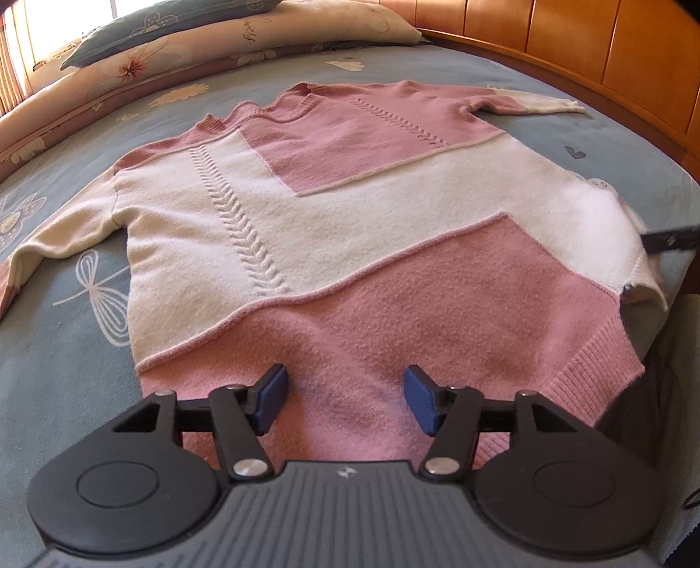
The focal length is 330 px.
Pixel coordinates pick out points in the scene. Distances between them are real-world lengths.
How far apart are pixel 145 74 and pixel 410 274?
87.8 cm

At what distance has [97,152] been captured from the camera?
0.405 m

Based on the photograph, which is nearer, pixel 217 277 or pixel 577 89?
pixel 217 277

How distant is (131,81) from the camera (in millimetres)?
567

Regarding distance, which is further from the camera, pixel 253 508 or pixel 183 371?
pixel 183 371

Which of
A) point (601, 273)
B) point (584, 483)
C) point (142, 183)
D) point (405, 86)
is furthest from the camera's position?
point (405, 86)

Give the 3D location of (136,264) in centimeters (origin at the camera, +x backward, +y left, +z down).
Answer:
(-21.0, 15.9, -2.4)

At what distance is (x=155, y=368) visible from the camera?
160 millimetres

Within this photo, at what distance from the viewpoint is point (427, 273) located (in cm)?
19.9

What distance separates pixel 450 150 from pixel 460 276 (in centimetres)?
18.2

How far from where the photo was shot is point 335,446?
13.9 centimetres

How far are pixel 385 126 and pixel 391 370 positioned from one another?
30.0cm

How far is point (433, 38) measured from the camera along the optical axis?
878 millimetres

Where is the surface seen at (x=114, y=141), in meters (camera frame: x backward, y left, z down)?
(-0.421, 0.412, -0.274)

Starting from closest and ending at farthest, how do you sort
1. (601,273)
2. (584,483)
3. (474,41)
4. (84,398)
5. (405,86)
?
(584,483)
(84,398)
(601,273)
(405,86)
(474,41)

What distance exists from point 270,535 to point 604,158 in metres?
0.567

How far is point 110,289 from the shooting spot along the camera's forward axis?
202mm

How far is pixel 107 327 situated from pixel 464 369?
23.1cm

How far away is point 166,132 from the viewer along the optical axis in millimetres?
404

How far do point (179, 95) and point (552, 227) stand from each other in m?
0.758

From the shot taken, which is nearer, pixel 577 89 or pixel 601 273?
pixel 601 273

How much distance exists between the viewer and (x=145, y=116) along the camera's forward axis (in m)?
0.493

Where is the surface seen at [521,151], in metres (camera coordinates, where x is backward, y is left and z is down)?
(-0.309, -0.200, -0.166)
